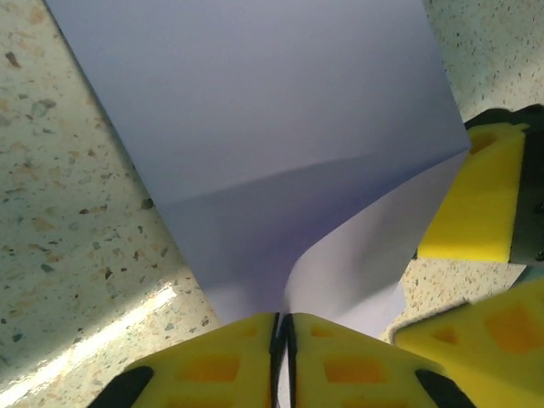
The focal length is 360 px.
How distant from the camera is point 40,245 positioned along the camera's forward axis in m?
0.094

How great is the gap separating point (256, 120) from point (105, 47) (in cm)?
4.6

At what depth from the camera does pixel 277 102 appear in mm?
112

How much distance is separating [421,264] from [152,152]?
157mm

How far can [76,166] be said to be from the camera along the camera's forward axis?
0.316 feet

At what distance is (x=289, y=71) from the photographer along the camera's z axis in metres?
0.111

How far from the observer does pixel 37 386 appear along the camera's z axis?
99mm

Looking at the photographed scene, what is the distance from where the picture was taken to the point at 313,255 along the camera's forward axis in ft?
0.343

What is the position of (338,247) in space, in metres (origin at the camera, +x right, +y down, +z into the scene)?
(0.020, 0.013, 0.109)

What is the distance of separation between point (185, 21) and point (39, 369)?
10.6 cm

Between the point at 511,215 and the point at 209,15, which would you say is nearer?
the point at 209,15

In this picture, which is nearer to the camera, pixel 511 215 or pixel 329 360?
pixel 329 360

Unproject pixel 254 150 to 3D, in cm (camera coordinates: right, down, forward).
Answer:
(-0.6, -1.7, 11.3)

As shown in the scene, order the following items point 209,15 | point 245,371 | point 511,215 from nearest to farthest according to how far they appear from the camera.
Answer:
1. point 245,371
2. point 209,15
3. point 511,215

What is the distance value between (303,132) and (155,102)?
4.6 centimetres

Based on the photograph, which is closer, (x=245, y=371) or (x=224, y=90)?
(x=245, y=371)

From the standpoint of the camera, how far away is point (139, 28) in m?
0.099

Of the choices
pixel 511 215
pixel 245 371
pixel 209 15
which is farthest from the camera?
pixel 511 215

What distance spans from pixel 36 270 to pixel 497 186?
14.7cm

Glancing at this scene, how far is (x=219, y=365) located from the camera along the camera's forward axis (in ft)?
0.228

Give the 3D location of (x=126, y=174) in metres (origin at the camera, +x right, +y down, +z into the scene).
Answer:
(-0.042, -0.009, 0.104)

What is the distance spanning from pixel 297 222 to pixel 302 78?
0.047m

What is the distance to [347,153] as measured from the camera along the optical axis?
4.62 inches
